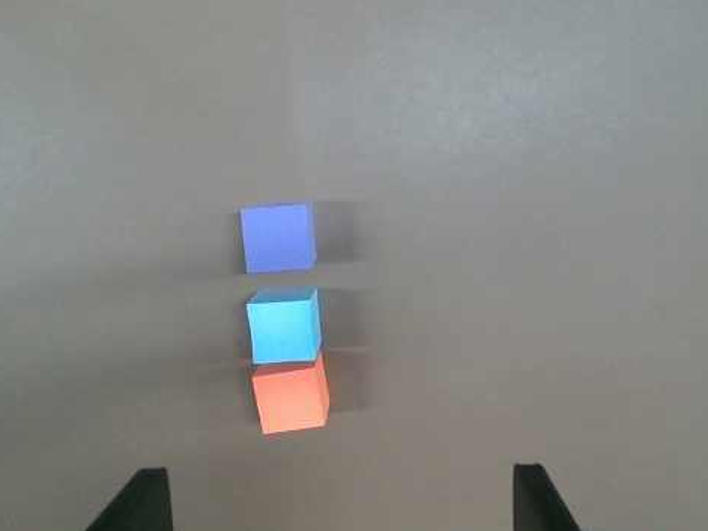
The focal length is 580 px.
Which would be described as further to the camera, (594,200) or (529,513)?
(594,200)

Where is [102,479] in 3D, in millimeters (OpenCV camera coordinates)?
(-279, 238, 657)

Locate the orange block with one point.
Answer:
(292, 397)

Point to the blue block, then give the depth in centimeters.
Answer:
(284, 325), 55.3 centimeters

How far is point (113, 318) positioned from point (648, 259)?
1.843 feet

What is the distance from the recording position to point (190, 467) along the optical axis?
650 millimetres

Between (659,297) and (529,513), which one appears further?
(659,297)

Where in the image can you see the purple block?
(278, 236)

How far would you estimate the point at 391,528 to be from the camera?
0.654 metres

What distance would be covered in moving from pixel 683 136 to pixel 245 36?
1.449 feet

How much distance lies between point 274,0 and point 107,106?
0.194 metres

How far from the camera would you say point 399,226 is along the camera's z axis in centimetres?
59.1

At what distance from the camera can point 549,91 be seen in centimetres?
56.0

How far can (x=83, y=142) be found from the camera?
0.590 meters

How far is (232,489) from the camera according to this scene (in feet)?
2.144

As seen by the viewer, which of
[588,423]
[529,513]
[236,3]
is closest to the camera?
[529,513]

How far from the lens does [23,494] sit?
0.663 meters

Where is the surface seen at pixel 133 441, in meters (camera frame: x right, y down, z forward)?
(-0.242, 0.193, 0.647)

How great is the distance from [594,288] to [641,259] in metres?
0.056

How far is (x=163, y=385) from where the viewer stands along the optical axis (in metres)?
0.634
